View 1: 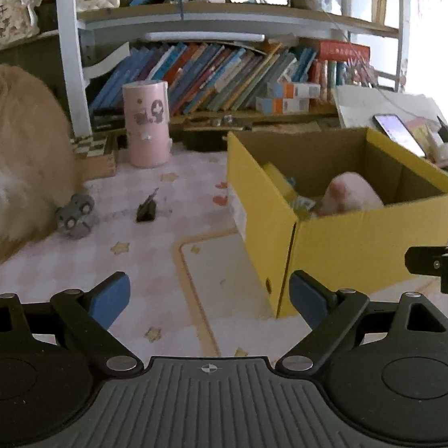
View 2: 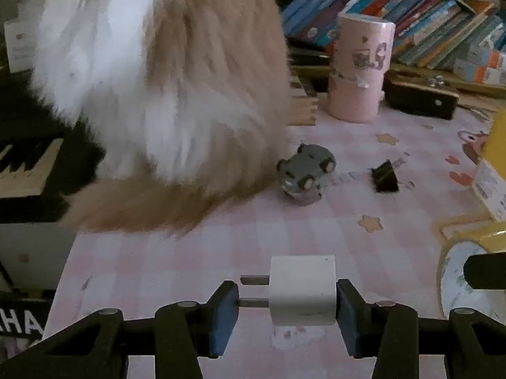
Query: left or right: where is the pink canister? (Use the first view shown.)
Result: left
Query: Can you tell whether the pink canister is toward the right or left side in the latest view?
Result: right
